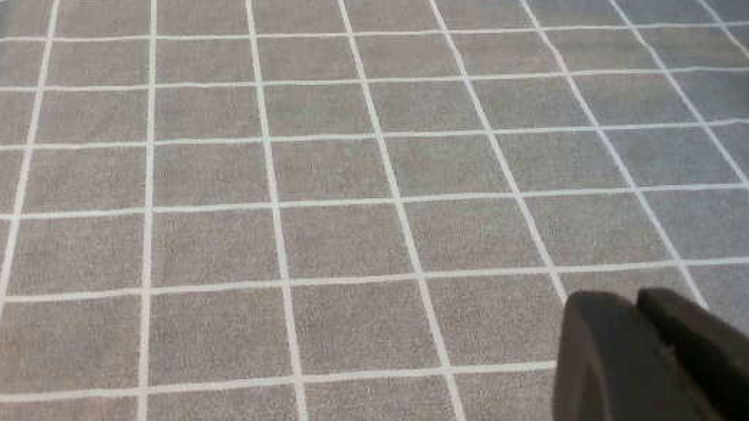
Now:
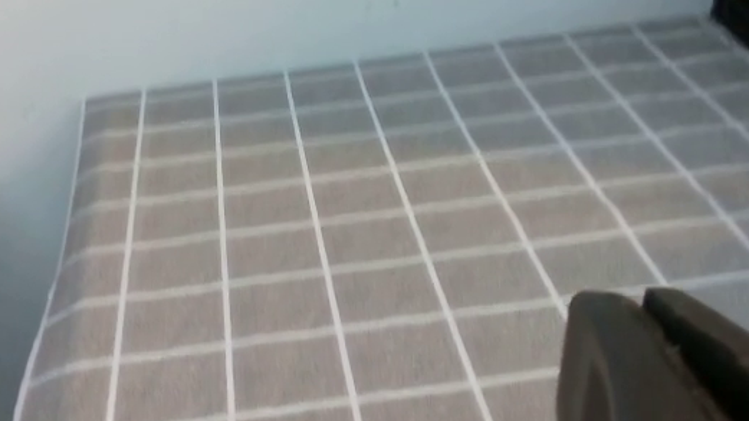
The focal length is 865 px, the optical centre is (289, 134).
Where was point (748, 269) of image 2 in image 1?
[681, 122]
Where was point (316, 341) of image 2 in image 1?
[242, 148]
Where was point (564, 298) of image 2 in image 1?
[496, 130]
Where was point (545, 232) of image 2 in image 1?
[485, 67]
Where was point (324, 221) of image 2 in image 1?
[261, 36]
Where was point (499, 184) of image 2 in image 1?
[445, 19]
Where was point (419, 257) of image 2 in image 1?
[355, 79]
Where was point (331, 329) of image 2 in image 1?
[258, 139]
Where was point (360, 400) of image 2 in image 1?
[281, 206]
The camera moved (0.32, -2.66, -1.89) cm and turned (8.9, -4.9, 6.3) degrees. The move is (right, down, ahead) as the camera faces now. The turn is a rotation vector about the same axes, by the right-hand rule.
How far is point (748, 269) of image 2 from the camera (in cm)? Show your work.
Match in image 1: (681, 122)
Lens distortion: small
With the camera's turn undone = (681, 122) rotated by (-8.9, 4.9, -6.3) degrees = (780, 210)
Shift in y = 210 - 269 = -59 px
Pixels from centre = 210 - 134 = 76 px
Depth = (focal length * move down - pixels from centre * move ahead) / shift = (865 * (-2.66) - 76 * (-1.89)) / (-59) = (-2300.9 - (-143.64)) / (-59) = -2157.26 / (-59) = 36.6 cm
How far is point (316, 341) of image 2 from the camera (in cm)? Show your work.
Match in image 1: (242, 148)
Lens distortion: small
With the camera's turn undone = (242, 148) rotated by (-8.9, 4.9, -6.3) degrees = (325, 285)
Shift in y = 285 - 341 = -56 px
Pixels from centre = 285 - 134 = 151 px
Depth = (focal length * move down - pixels from centre * move ahead) / shift = (865 * (-2.66) - 151 * (-1.89)) / (-56) = (-2300.9 - (-285.39)) / (-56) = -2015.51 / (-56) = 36.0 cm
